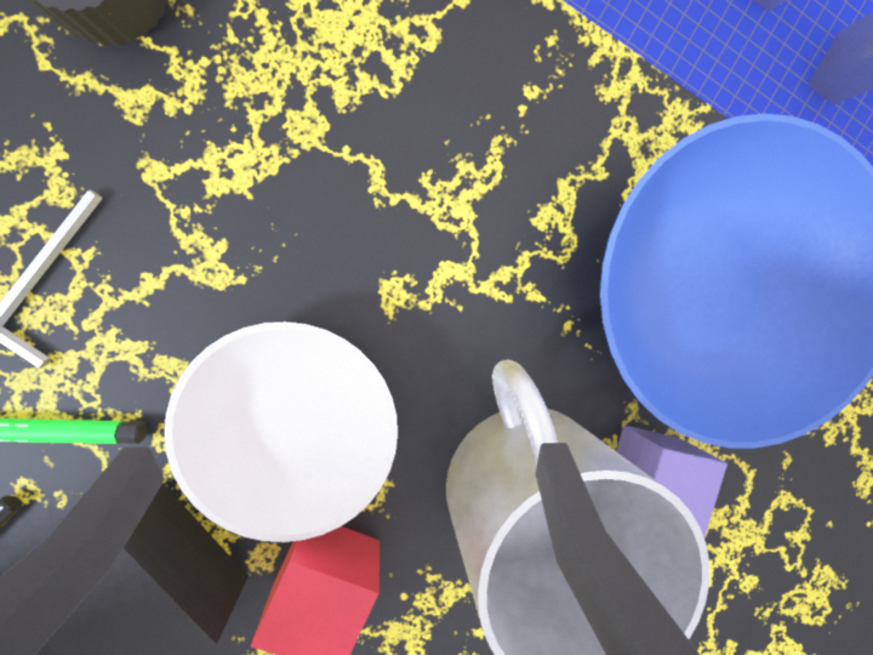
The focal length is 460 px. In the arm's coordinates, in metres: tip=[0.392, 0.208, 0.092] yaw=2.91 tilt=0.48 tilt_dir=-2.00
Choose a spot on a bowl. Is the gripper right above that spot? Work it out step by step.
Bowl: pixel (280, 432)
Spot straight below the gripper: (365, 375)
Gap right in the image ≈ -0.044 m
Gap up in the image ≈ -0.031 m
Image right, in the arm's axes = (cos(yaw), sin(yaw)) = (cos(2.91), sin(2.91)) = (-0.973, 0.230)
Image up, in the arm's axes = (-sin(yaw), cos(yaw)) = (-0.230, -0.973)
Move = gap right × image right + gap up × image up = -0.044 × (-0.973, 0.230) + (-0.031) × (-0.230, -0.973) = (0.050, 0.020) m
Goal = tip + move = (0.392, 0.208) + (0.050, 0.020) = (0.442, 0.228) m
Distance to move = √(0.050² + 0.020²) = 0.054 m
Lined up (within 0.02 m)? 0.054 ≥ 0.02, so no
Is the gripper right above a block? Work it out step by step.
Block: pixel (321, 596)
Spot straight below the gripper: (365, 375)
Gap right in the image ≈ -0.021 m
Gap up in the image ≈ -0.093 m
Image right, in the arm's axes = (cos(yaw), sin(yaw)) = (cos(2.91), sin(2.91)) = (-0.973, 0.230)
Image up, in the arm's axes = (-sin(yaw), cos(yaw)) = (-0.230, -0.973)
Move = gap right × image right + gap up × image up = -0.021 × (-0.973, 0.230) + (-0.093) × (-0.230, -0.973) = (0.042, 0.086) m
Goal = tip + move = (0.392, 0.208) + (0.042, 0.086) = (0.434, 0.294) m
Distance to move = √(0.042² + 0.086²) = 0.096 m
Lined up (within 0.02 m)? 0.096 ≥ 0.02, so no
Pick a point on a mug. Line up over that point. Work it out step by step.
Mug: pixel (525, 554)
Spot straight below the gripper: (365, 375)
Gap right in the image ≈ 0.083 m
Gap up in the image ≈ -0.106 m
Image right, in the arm's axes = (cos(yaw), sin(yaw)) = (cos(2.91), sin(2.91)) = (-0.973, 0.230)
Image up, in the arm's axes = (-sin(yaw), cos(yaw)) = (-0.230, -0.973)
Move = gap right × image right + gap up × image up = 0.083 × (-0.973, 0.230) + (-0.106) × (-0.230, -0.973) = (-0.056, 0.122) m
Goal = tip + move = (0.392, 0.208) + (-0.056, 0.122) = (0.336, 0.330) m
Distance to move = √((-0.056)² + 0.122²) = 0.134 m
Lined up before the move (within 0.02 m)? 0.134 ≥ 0.02, so no
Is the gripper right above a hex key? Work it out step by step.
Hex key: pixel (36, 273)
Spot straight below the gripper: (365, 375)
Gap right in the image ≈ -0.148 m
Gap up in the image ≈ 0.049 m
Image right, in the arm's axes = (cos(yaw), sin(yaw)) = (cos(2.91), sin(2.91)) = (-0.973, 0.230)
Image up, in the arm's axes = (-sin(yaw), cos(yaw)) = (-0.230, -0.973)
Move = gap right × image right + gap up × image up = -0.148 × (-0.973, 0.230) + 0.049 × (-0.230, -0.973) = (0.133, -0.082) m
Goal = tip + move = (0.392, 0.208) + (0.133, -0.082) = (0.525, 0.126) m
Distance to move = √(0.133² + (-0.082)²) = 0.156 m
Lined up (within 0.02 m)? 0.156 ≥ 0.02, so no
